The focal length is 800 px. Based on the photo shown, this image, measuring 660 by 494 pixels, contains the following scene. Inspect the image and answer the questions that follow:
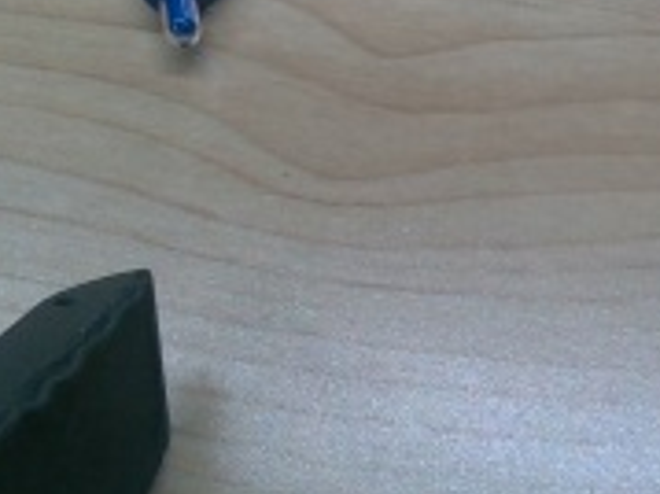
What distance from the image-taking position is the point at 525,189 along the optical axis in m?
0.116

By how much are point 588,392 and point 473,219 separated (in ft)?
0.098

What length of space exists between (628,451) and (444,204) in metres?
0.043

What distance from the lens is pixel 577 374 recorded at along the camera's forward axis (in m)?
0.102

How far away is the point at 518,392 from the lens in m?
0.102

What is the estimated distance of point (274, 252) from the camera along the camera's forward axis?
0.379 ft

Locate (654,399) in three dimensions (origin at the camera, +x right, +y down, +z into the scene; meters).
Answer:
(0.042, 0.020, 0.100)

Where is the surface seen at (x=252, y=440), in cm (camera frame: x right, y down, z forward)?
(-0.9, 2.5, 10.4)

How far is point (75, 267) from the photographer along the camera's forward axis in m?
0.118

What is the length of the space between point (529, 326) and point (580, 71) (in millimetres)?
45

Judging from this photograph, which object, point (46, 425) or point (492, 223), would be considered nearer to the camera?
point (46, 425)

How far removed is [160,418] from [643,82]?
3.45 inches

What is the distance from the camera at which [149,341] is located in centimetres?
8.7

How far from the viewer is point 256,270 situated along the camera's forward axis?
11.4cm

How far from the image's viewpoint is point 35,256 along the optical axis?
119 mm

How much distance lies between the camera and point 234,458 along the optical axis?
10.3 centimetres

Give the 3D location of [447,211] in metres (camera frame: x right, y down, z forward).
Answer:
(0.017, -0.005, 0.116)

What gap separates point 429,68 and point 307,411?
59 mm

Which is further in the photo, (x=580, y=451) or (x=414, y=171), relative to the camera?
(x=414, y=171)

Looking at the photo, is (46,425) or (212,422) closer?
(46,425)

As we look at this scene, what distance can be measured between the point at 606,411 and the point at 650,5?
0.235ft

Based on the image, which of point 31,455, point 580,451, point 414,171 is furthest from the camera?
point 414,171

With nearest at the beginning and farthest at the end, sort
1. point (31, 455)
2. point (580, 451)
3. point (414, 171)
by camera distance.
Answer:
point (31, 455) → point (580, 451) → point (414, 171)
